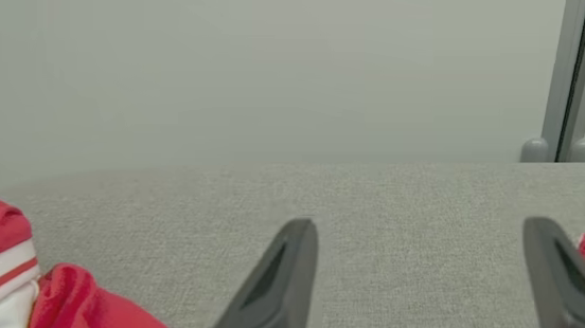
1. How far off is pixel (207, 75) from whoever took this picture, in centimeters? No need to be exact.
Somewhere near 74 cm.
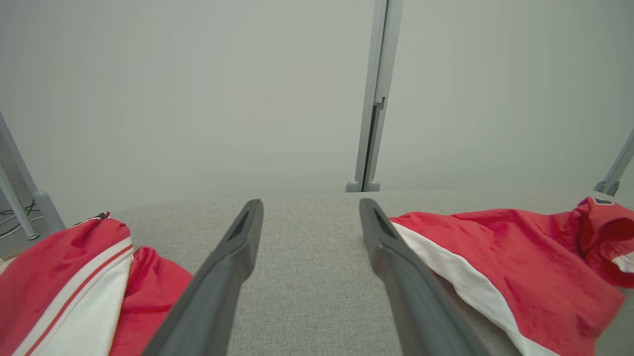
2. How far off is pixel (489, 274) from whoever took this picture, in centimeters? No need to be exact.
Somewhere near 22 cm.
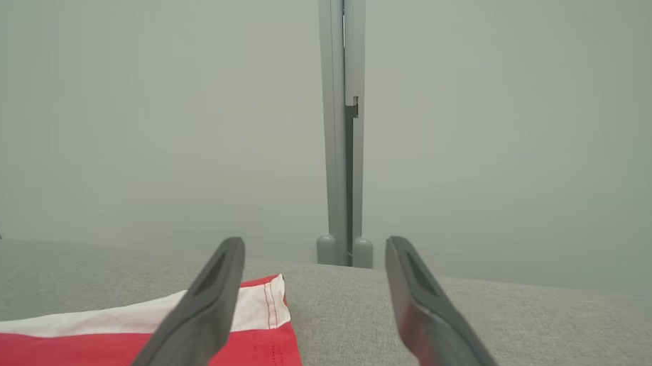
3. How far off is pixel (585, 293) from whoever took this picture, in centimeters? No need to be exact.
Somewhere near 32 cm.
